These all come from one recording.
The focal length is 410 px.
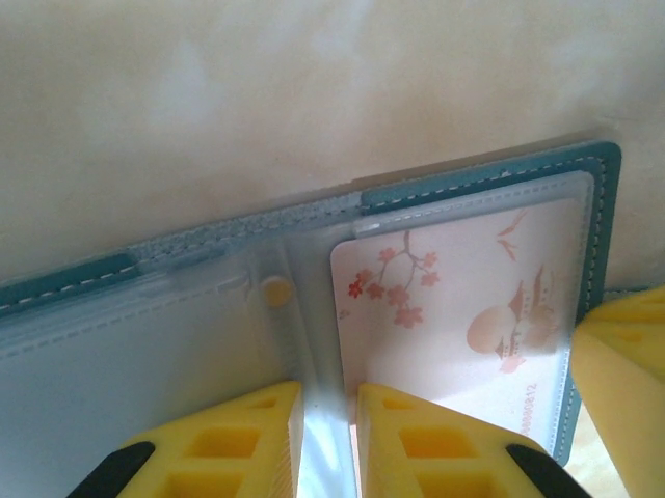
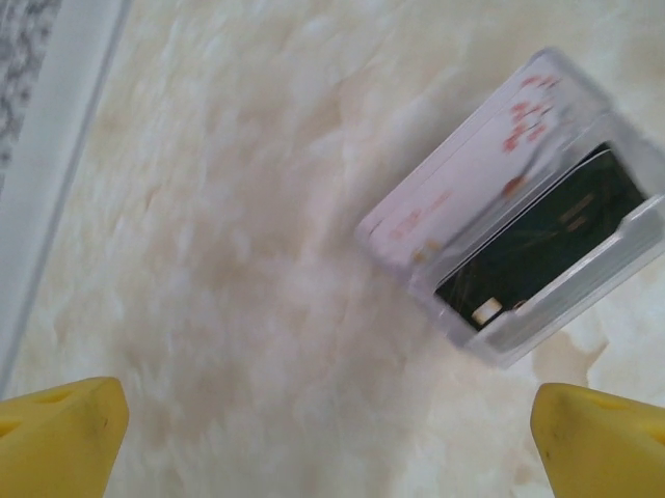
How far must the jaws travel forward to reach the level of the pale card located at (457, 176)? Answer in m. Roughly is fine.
0.09
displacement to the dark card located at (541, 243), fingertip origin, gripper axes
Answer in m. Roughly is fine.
right by 0.08, up by 0.00 and forward by 0.08
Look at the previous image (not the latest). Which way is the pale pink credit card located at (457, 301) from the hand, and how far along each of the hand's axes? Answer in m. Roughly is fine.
right by 0.03, up by 0.02 and forward by 0.01
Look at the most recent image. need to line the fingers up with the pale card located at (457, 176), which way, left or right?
right
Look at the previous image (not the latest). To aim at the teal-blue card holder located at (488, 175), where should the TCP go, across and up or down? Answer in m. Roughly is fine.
right by 0.03 and up by 0.05
